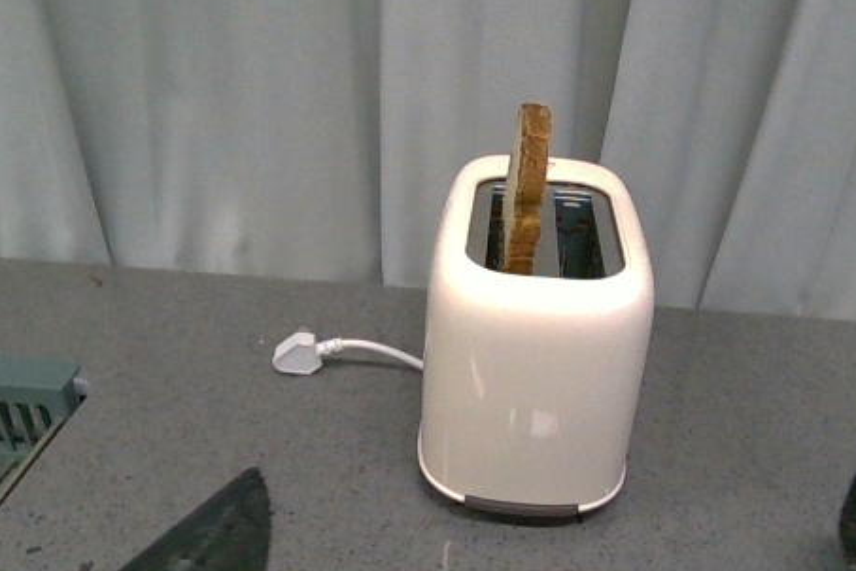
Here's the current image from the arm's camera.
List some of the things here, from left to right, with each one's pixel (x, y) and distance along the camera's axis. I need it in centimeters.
- bread slice: [526, 178], 38.4 cm
- white toaster: [531, 384], 41.4 cm

